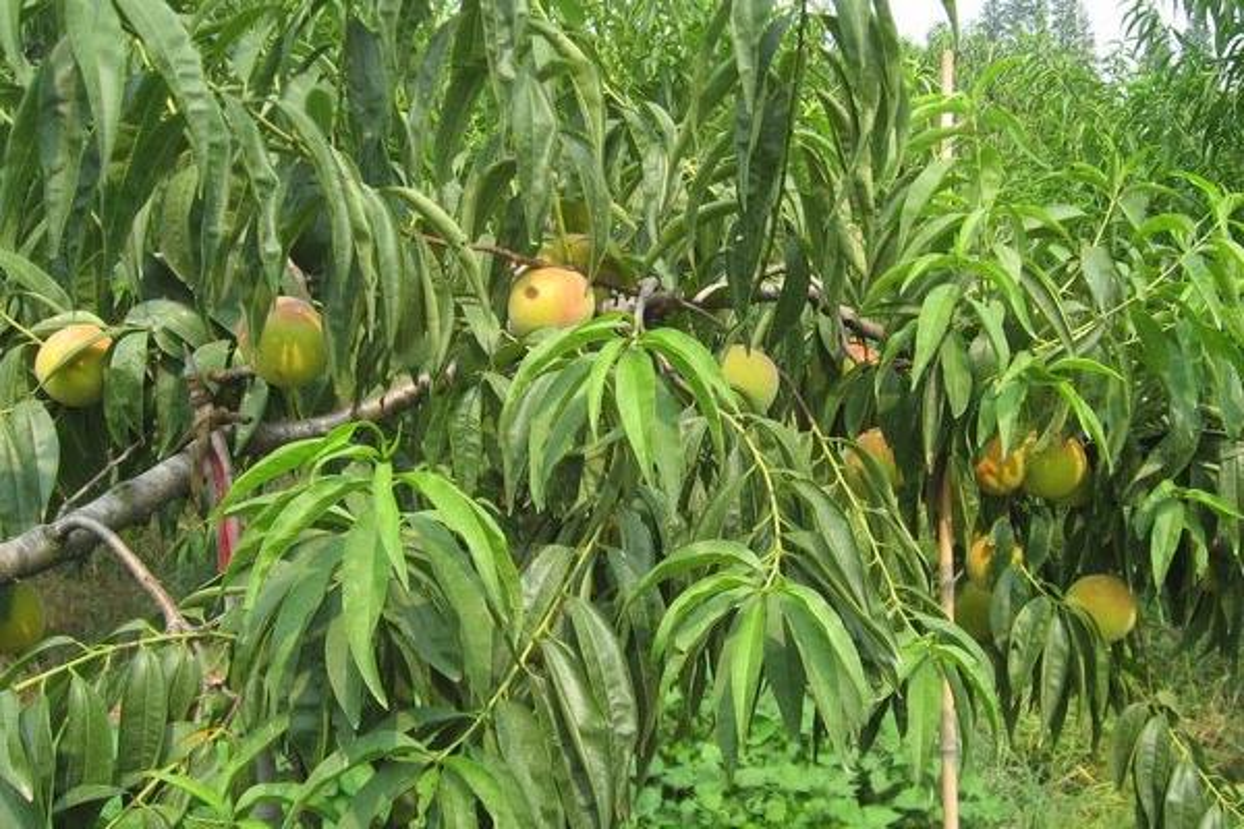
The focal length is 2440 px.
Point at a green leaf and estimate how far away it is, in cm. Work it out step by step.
Pixel: (365, 595)
Edge pixels: (363, 510), (382, 705)
Apparent span = sqrt((382 - 363)^2 + (705 - 510)^2) = 196 px
True span ≈ 11.5 cm
Depth = focal length * true span / apparent span = 2440 * 11.5 / 196 = 143.2 cm
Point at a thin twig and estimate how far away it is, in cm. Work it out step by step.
Pixel: (133, 568)
Edge pixels: (81, 517), (189, 629)
Apparent span = sqrt((189 - 81)^2 + (629 - 517)^2) = 156 px
True span ≈ 11.0 cm
Depth = focal length * true span / apparent span = 2440 * 11.0 / 156 = 172.1 cm
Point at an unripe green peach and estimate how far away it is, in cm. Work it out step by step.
Pixel: (291, 345)
Edge pixels: (285, 388), (295, 297)
Apparent span = sqrt((295 - 285)^2 + (388 - 297)^2) = 92 px
True span ≈ 6.9 cm
Depth = focal length * true span / apparent span = 2440 * 6.9 / 92 = 183.0 cm
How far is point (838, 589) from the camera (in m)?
1.603
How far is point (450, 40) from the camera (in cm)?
166.5
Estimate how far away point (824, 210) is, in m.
1.870
